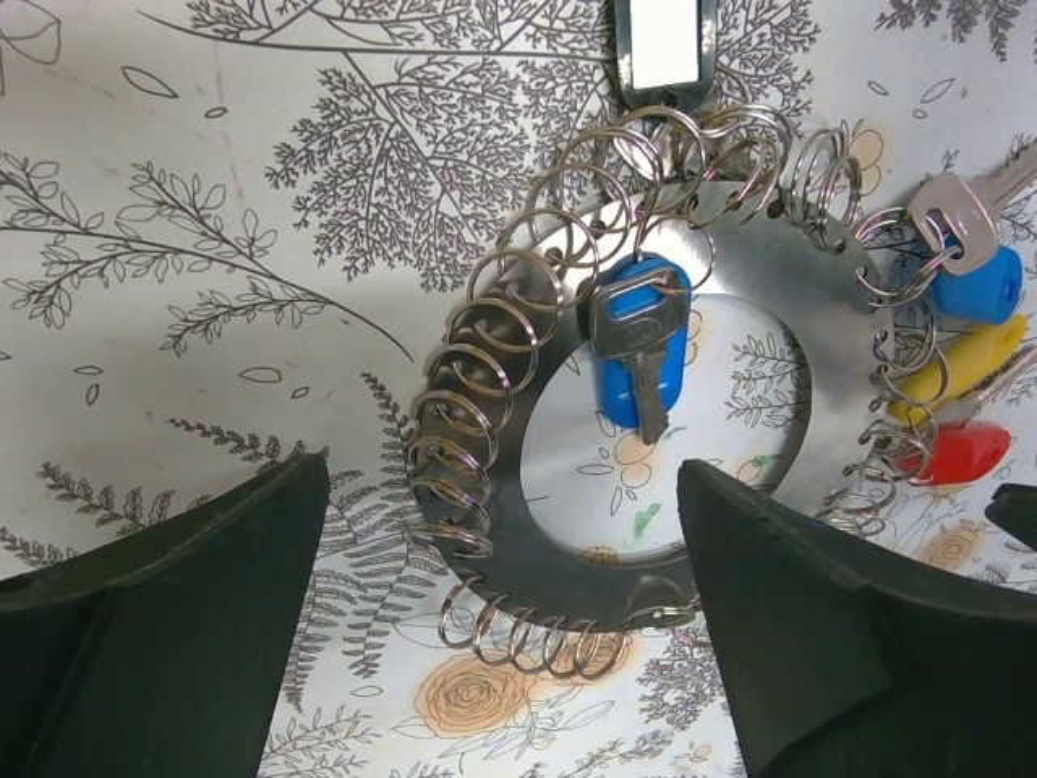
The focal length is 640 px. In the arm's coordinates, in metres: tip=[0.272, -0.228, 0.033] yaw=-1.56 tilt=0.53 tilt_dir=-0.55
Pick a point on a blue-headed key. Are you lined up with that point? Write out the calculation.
Blue-headed key: pixel (639, 312)
Spot straight below the gripper: (484, 444)
Gap right in the image ≈ 0.035 m
Gap up in the image ≈ 0.035 m
Image right, in the arm's axes = (cos(yaw), sin(yaw)) = (cos(-1.56), sin(-1.56)) = (0.011, -1.000)
Image up, in the arm's axes = (-sin(yaw), cos(yaw)) = (1.000, 0.011)
Move = gap right × image right + gap up × image up = 0.035 × (0.011, -1.000) + 0.035 × (1.000, 0.011) = (0.035, -0.035) m
Goal = tip + move = (0.272, -0.228) + (0.035, -0.035) = (0.307, -0.263) m
Distance to move = √(0.035² + (-0.035)²) = 0.049 m
Lined up (within 0.02 m)? 0.049 ≥ 0.02, so no
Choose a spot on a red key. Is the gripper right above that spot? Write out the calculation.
Red key: pixel (966, 453)
Spot straight below the gripper: (484, 444)
Gap right in the image ≈ 0.162 m
Gap up in the image ≈ -0.025 m
Image right, in the arm's axes = (cos(yaw), sin(yaw)) = (cos(-1.56), sin(-1.56)) = (0.011, -1.000)
Image up, in the arm's axes = (-sin(yaw), cos(yaw)) = (1.000, 0.011)
Move = gap right × image right + gap up × image up = 0.162 × (0.011, -1.000) + (-0.025) × (1.000, 0.011) = (-0.023, -0.162) m
Goal = tip + move = (0.272, -0.228) + (-0.023, -0.162) = (0.249, -0.390) m
Distance to move = √((-0.023)² + (-0.162)²) = 0.164 m
Lined up (within 0.02 m)? 0.164 ≥ 0.02, so no
